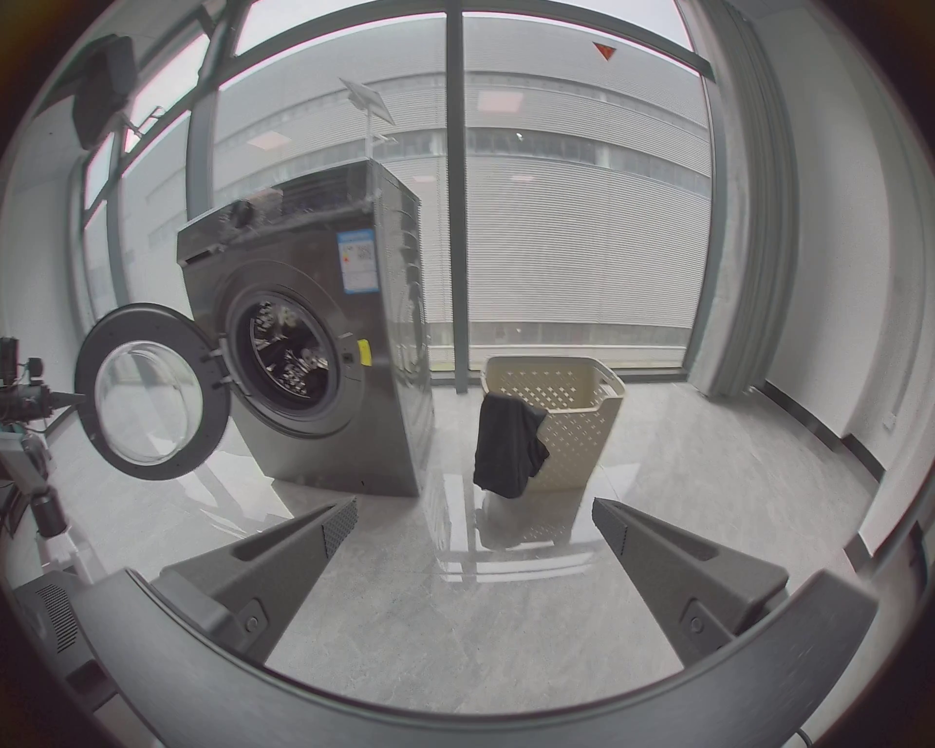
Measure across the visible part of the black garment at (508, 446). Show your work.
Actual size ~ 18.0 cm
Edge pixels: (477, 443), (547, 450)
Apparent size = sqrt((547 - 477)**2 + (450 - 443)**2) = 70 px
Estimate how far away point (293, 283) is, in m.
0.430
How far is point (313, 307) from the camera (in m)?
0.455
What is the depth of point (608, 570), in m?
0.479
